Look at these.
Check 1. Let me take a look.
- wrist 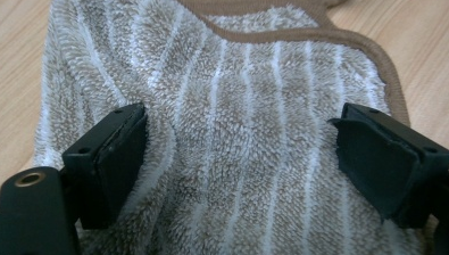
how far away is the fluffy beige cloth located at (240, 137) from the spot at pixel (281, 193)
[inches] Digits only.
1.0

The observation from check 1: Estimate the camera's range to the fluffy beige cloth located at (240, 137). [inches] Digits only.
3.8

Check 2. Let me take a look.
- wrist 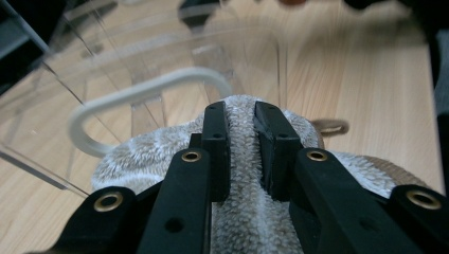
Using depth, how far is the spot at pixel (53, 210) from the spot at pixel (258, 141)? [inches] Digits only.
9.4

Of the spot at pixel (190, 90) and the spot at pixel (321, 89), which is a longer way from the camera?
spot at pixel (190, 90)

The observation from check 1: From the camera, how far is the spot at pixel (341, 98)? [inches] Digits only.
3.9

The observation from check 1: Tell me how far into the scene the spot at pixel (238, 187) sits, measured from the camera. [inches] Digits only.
3.7

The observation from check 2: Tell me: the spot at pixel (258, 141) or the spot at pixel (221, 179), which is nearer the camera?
spot at pixel (221, 179)

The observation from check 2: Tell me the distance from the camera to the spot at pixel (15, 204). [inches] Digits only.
9.6

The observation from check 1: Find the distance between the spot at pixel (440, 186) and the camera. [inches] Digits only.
2.5

